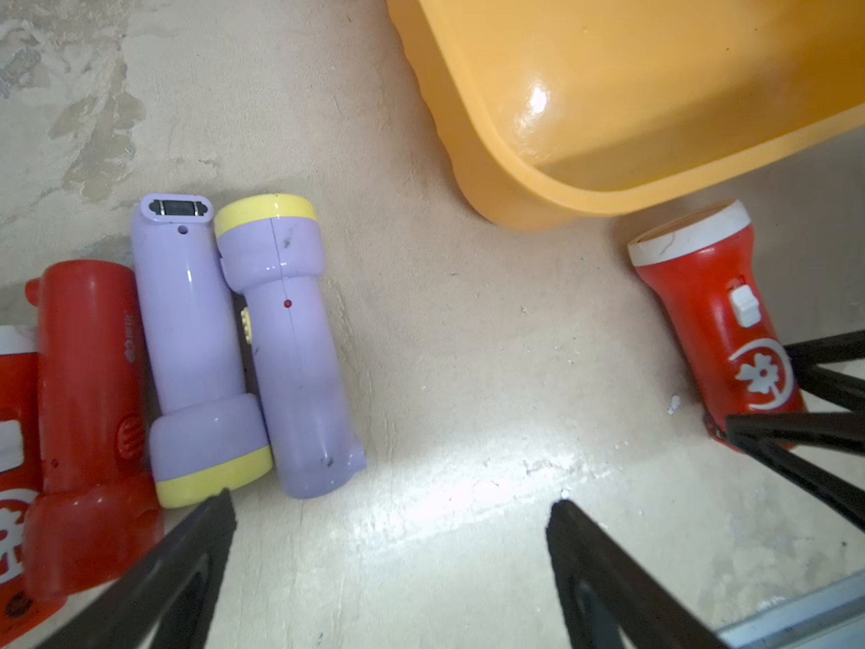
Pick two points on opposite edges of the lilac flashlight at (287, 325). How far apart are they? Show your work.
Real size ≈ 11.7 cm
Opposite edges: (260, 196), (323, 494)
Size in the image = √((323 - 260)² + (494 - 196)²) = 305 px
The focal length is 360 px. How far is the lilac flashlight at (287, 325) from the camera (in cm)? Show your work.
Distance = focal length × real size / size in the image = 360 × 11.7 / 305 = 13.8 cm
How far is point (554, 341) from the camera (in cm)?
19.7
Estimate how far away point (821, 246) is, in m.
0.217
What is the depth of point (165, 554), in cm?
7.2
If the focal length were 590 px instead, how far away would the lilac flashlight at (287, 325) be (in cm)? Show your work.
Distance = focal length × real size / size in the image = 590 × 11.7 / 305 = 22.6 cm
